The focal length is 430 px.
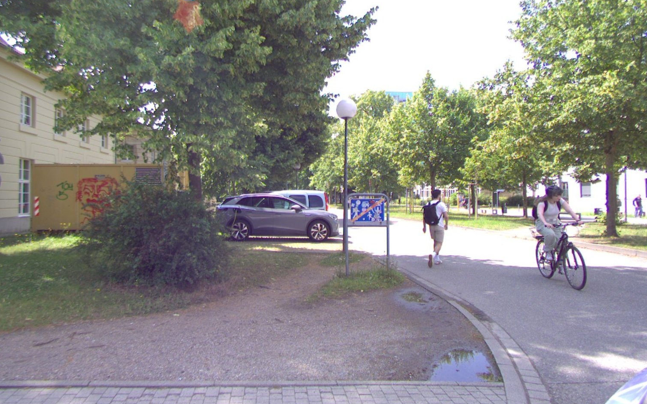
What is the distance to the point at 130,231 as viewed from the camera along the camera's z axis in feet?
20.4

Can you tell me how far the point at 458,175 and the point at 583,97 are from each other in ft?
55.4

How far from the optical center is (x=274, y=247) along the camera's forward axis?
12.7m

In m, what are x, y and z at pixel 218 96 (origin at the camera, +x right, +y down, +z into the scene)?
(-1.62, -1.56, 6.38)

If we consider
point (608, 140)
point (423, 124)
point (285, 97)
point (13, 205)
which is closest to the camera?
point (285, 97)

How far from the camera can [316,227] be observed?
587 inches

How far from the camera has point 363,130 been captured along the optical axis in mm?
40401

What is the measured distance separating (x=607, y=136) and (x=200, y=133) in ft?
43.2

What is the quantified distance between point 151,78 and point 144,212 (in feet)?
7.39

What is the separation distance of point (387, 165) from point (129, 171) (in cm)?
2670

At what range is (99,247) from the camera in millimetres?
6717

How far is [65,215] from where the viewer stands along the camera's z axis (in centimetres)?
1539

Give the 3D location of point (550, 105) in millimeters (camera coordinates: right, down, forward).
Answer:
(6634, -2752, 13199)

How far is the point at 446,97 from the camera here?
26034mm

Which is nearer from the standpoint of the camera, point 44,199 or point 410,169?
point 44,199

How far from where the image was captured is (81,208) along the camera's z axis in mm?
6115

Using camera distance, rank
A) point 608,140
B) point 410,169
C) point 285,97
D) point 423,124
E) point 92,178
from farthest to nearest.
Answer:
point 410,169 > point 423,124 > point 92,178 > point 608,140 > point 285,97

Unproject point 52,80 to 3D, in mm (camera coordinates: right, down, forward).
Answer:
(-4433, -1919, 6535)

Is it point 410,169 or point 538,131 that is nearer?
point 538,131

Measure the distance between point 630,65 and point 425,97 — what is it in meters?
16.1

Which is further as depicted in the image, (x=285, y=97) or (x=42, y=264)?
(x=42, y=264)

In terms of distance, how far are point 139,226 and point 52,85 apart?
3069mm

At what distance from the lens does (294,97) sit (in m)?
7.25
